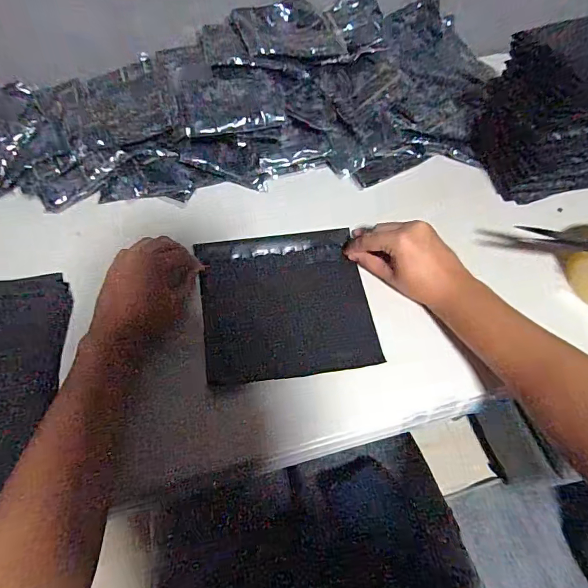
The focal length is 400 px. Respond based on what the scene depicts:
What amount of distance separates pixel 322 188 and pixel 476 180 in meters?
0.229

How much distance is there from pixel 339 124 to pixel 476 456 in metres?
0.937

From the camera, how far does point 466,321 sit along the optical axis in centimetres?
44.6

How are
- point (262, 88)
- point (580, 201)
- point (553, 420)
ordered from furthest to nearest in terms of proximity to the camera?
1. point (580, 201)
2. point (262, 88)
3. point (553, 420)

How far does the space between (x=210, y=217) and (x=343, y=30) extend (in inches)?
13.04

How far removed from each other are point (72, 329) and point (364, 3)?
0.636 m

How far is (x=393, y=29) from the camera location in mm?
647

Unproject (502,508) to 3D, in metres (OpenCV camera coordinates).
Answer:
(0.521, 0.538, 1.018)

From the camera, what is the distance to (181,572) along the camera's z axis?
0.382 metres

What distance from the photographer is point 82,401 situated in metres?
0.360

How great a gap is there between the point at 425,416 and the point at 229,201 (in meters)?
0.389

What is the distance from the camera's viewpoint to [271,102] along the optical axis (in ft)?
1.727

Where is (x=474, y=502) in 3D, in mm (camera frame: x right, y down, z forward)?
(461, 534, 1034)

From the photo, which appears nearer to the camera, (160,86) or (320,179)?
(160,86)

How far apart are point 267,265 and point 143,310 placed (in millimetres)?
167

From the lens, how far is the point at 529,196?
594mm

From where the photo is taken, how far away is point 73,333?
18.51 inches

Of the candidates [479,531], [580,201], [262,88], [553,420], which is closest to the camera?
[553,420]

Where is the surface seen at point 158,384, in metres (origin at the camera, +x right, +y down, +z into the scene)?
(-0.144, 0.096, 0.422)

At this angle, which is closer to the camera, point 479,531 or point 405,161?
point 405,161

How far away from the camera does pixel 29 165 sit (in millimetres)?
534

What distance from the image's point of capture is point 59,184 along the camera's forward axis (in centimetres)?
54.1

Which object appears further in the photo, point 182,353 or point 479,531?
point 479,531
